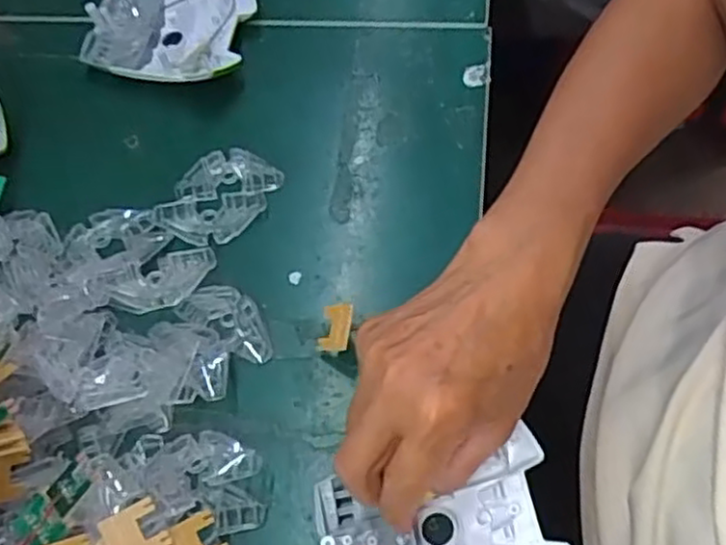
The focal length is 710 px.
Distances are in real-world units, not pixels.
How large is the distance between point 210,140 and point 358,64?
0.369ft

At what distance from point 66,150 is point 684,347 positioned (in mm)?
407

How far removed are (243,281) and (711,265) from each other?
290mm

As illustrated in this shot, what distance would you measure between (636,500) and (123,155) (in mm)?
382

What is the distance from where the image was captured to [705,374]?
375 mm

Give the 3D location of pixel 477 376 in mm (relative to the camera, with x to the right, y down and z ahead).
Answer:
(46, 43, 285)

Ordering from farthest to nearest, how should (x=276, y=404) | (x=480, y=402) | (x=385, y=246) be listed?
(x=385, y=246) > (x=276, y=404) > (x=480, y=402)

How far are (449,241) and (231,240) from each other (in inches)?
5.13

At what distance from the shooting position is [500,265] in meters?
0.310

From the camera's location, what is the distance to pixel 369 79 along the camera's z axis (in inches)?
19.12

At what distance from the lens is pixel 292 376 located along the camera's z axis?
386mm

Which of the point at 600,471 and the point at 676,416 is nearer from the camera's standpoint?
the point at 676,416

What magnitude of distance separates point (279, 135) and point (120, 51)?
0.135 metres

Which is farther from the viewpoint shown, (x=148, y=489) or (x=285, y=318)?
(x=285, y=318)

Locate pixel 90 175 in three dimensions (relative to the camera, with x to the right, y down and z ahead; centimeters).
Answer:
(-17.4, -6.1, 46.6)

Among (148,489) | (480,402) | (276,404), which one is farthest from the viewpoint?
(276,404)

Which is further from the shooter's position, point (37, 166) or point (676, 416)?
point (37, 166)

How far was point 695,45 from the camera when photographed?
0.362m

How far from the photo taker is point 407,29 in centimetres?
51.0

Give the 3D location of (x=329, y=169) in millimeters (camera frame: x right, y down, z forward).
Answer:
(-21, -63, 455)

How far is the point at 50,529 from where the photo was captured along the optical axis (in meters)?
0.325

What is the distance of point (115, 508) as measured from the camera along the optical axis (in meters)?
0.323

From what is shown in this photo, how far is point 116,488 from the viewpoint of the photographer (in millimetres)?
330
